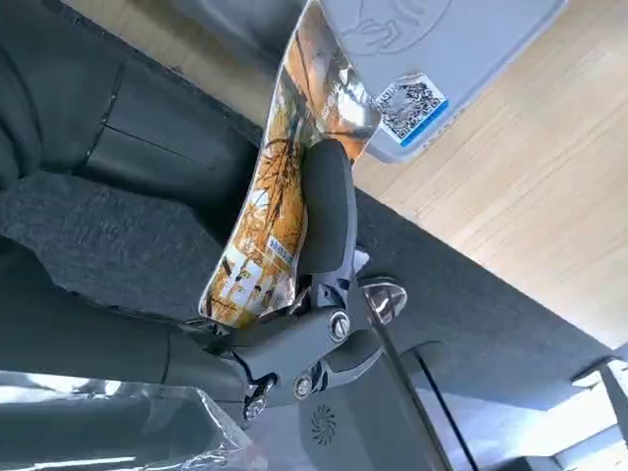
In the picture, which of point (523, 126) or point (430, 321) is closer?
point (523, 126)

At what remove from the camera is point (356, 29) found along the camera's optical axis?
4.82 inches

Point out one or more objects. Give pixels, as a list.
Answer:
- card [285, 187]

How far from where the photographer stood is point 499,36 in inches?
5.59

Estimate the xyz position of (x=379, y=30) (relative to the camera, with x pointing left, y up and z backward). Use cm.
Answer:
(-1.9, 6.0, -12.5)

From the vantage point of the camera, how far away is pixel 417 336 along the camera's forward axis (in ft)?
6.56

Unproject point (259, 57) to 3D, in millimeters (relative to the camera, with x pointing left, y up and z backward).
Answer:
(16, 52, -124)

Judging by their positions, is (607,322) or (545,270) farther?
(607,322)

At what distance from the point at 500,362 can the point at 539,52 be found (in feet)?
8.78

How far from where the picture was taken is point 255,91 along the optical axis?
0.516 ft

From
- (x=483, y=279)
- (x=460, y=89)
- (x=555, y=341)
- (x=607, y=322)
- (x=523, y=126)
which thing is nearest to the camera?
(x=460, y=89)

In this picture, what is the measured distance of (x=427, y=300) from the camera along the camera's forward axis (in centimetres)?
179.6

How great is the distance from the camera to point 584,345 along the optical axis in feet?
9.06

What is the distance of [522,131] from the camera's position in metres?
0.22

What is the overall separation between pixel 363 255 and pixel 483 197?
1.19 meters

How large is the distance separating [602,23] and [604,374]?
3595 millimetres

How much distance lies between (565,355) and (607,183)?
9.803ft

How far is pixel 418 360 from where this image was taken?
218.2 cm
